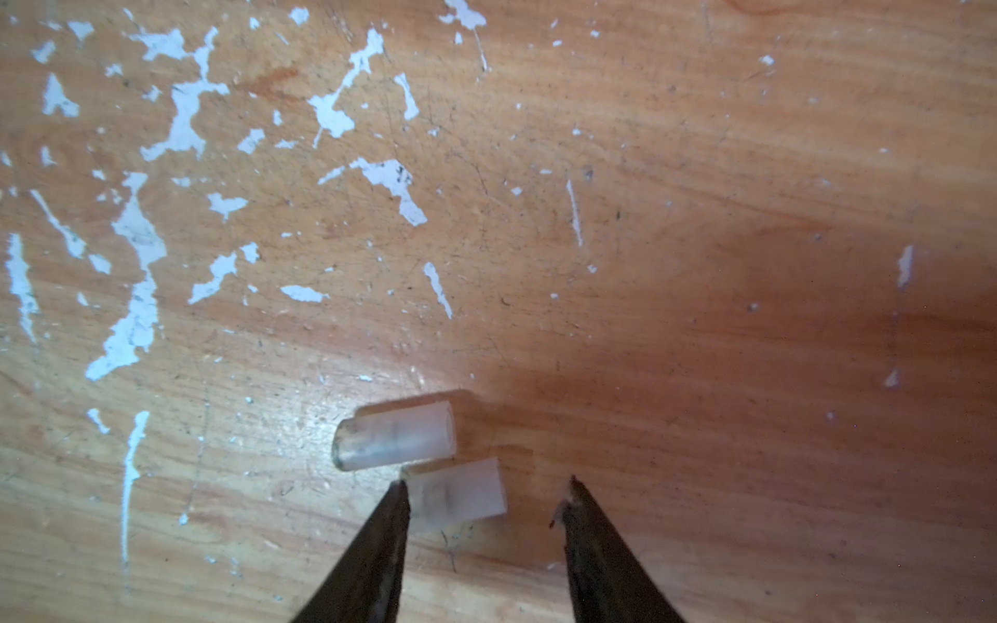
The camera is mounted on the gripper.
**Question:** alignment move for the translucent pen cap at pixel (403,435), in inches?
**Answer:** 1.0 inches left, 0.2 inches up.

**Question:** What forward advance puts the fingertips level with the translucent pen cap at pixel (403,435), in inches?
**Answer:** Approx. 0.7 inches.

